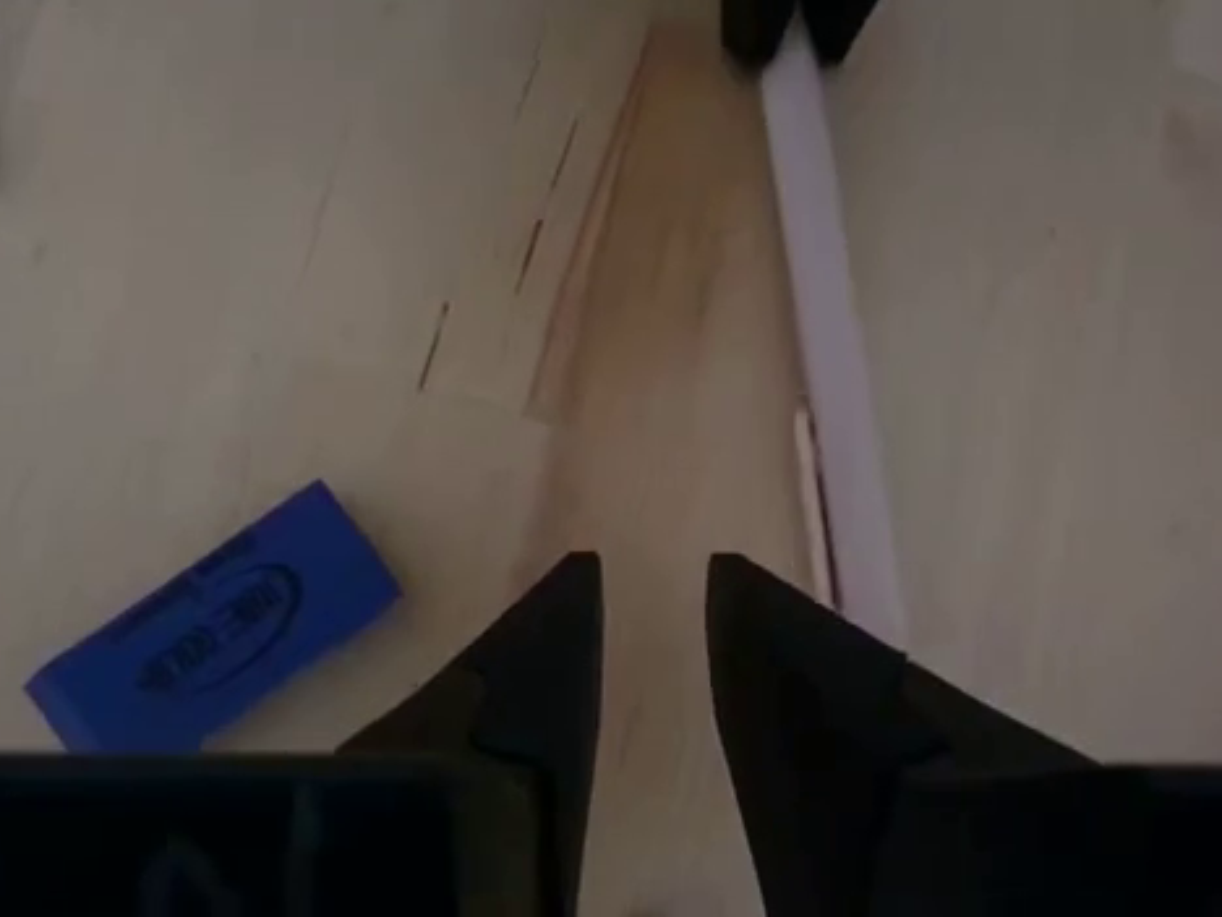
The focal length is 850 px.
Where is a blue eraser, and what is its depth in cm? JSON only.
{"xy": [157, 680], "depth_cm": 11.5}
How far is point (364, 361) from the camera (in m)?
0.129
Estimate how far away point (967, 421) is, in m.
0.139
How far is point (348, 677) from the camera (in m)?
0.123
